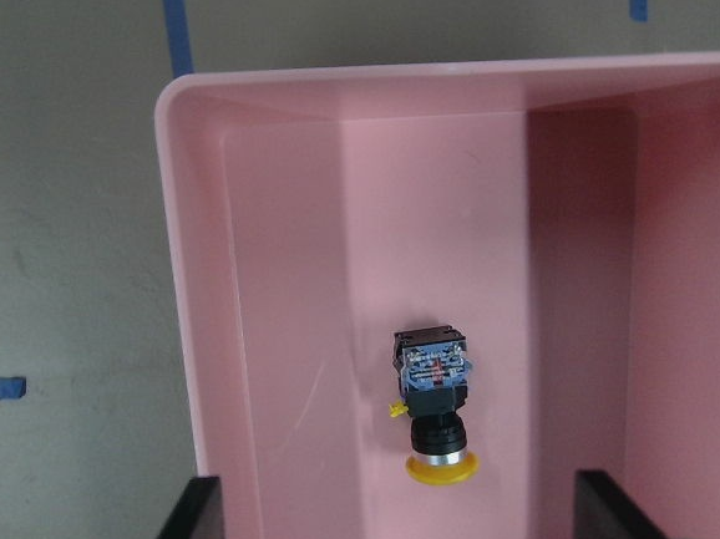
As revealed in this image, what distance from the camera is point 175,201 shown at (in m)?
0.19

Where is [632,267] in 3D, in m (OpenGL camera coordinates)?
(0.149, 0.001, -0.319)

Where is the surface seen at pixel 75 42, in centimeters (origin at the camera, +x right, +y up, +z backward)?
(-13.4, 10.7, -27.0)

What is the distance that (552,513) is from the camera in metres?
0.34

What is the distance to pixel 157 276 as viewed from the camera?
292 mm

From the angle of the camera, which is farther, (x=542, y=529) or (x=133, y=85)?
(x=542, y=529)

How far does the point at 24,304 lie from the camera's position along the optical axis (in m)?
0.29

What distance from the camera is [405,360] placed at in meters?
0.29

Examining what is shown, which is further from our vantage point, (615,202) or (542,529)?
(542,529)

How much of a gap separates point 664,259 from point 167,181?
0.810 ft

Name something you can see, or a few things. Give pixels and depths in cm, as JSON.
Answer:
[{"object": "button", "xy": [436, 408], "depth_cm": 29.2}, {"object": "pink bin", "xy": [192, 288], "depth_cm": 21.0}]

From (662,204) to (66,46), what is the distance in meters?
0.30

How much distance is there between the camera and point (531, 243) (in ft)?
1.02

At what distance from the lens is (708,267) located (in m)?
0.27

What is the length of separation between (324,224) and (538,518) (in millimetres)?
215

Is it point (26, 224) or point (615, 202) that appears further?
point (615, 202)

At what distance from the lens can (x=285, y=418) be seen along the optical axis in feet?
1.01

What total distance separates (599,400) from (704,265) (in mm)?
98
